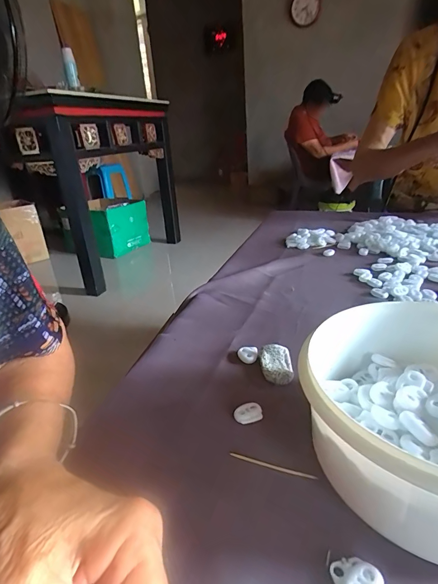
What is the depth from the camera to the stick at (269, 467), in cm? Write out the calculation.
Edges: (230, 454), (316, 479)
Physical size parallel to the image plane ≈ 6.1 cm
Size in pixels = √((316 − 230)² + (479 − 454)²) = 90 px
Focal length ≈ 350 px
Depth = focal length × physical size ÷ size in pixels = 350 × 6.1 ÷ 90 = 23.7 cm
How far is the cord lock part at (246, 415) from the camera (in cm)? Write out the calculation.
Edges: (233, 414), (262, 414)
Physical size parallel to the image plane ≈ 2.4 cm
Size in pixels = 262 − 233 = 29 px
Depth = focal length × physical size ÷ size in pixels = 350 × 2.4 ÷ 29 = 29.0 cm
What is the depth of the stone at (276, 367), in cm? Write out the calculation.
Edges: (276, 344), (276, 385)
Physical size parallel to the image plane ≈ 3.8 cm
Size in pixels = 385 − 344 = 41 px
Depth = focal length × physical size ÷ size in pixels = 350 × 3.8 ÷ 41 = 32.4 cm
